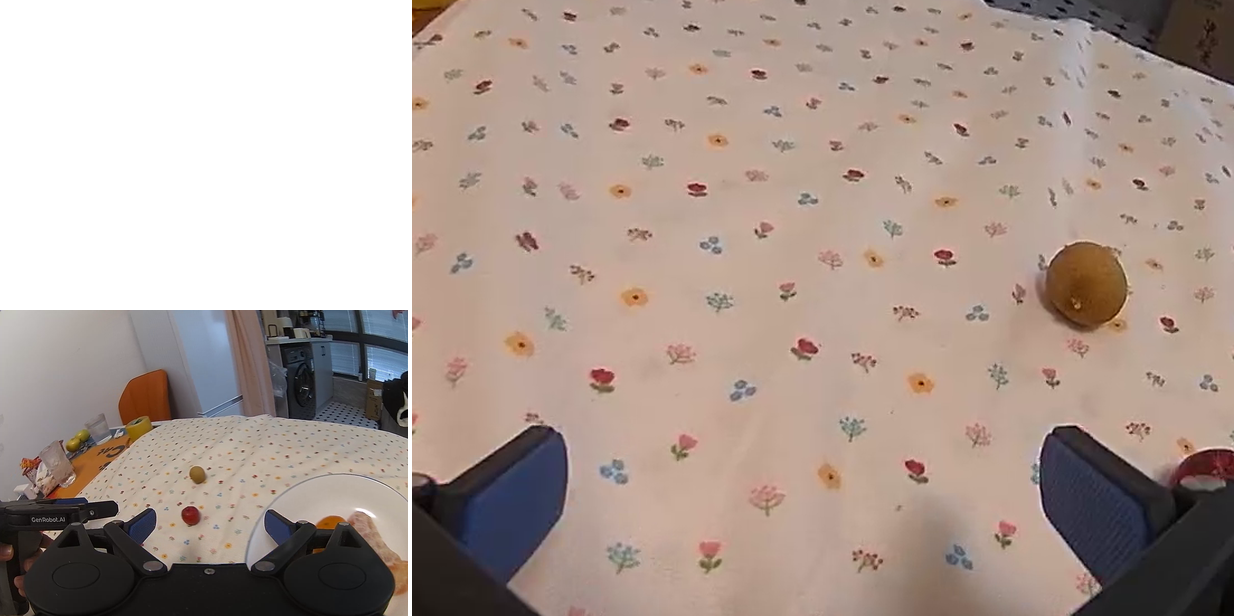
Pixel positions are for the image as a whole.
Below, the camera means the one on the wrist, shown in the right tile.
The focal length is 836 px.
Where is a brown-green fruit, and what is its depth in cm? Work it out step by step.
Location: (1084, 285)
Opposite edges: (1070, 325), (1100, 244)
Apparent size = sqrt((1100 - 1070)^2 + (325 - 244)^2) = 86 px
Actual size: about 2.8 cm
Distance = focal length * actual size / apparent size = 836 * 2.8 / 86 = 27.2 cm
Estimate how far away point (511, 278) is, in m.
0.213
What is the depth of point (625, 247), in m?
0.250
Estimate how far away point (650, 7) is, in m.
0.371
